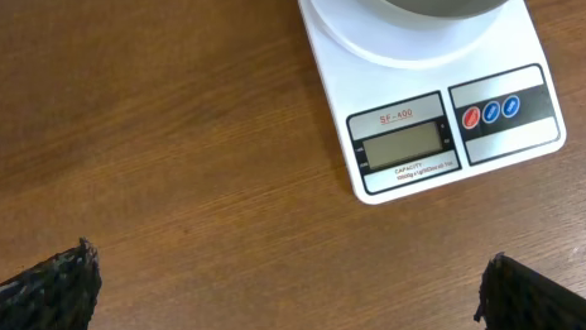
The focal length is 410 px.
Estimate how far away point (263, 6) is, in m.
0.313
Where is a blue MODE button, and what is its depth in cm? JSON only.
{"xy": [512, 105], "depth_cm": 28.1}
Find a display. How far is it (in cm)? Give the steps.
Pixel: (411, 143)
Edges: (366, 156), (439, 135)
Apparent size = √((439 - 366)² + (156 - 135)²) = 76 px
True size ≈ 5.2 cm
Depth = focal length × true size / apparent size = 410 × 5.2 / 76 = 28.1 cm
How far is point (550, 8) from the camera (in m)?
0.313
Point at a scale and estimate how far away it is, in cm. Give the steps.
Pixel: (438, 84)
Edges: (317, 63), (525, 2)
Apparent size = √((525 - 317)² + (63 - 2)²) = 217 px
True size ≈ 15.4 cm
Depth = focal length × true size / apparent size = 410 × 15.4 / 217 = 29.1 cm
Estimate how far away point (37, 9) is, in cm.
31.3
